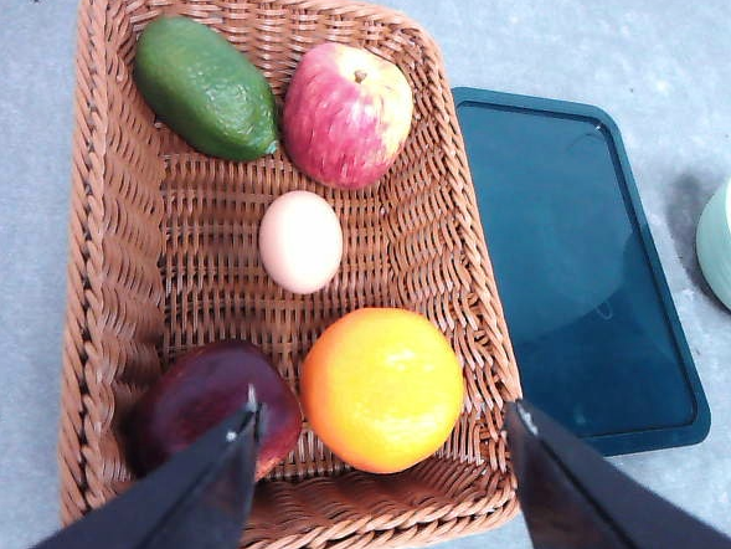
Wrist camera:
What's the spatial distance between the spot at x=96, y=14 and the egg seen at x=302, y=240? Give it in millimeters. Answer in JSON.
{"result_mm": 146}
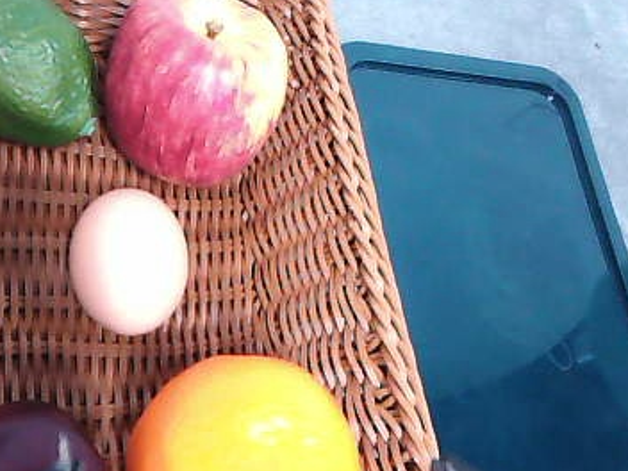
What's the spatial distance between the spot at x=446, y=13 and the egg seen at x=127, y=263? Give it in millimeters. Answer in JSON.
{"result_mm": 295}
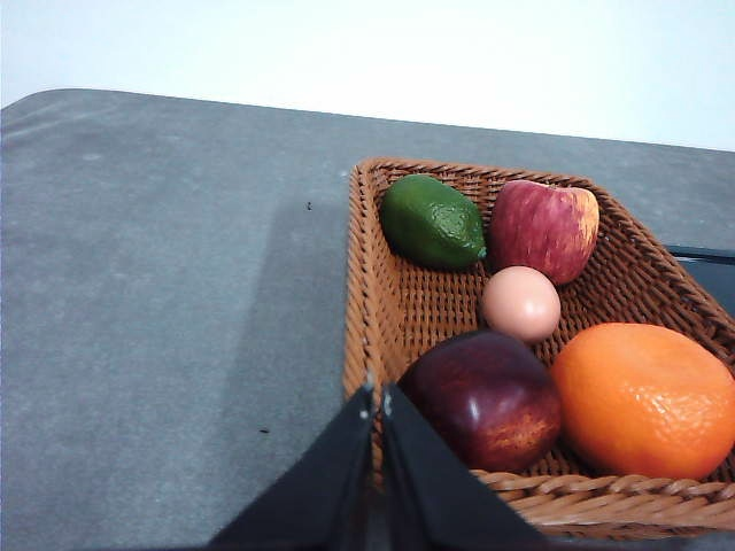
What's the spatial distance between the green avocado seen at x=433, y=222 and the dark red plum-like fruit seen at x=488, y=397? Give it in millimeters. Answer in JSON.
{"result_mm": 171}
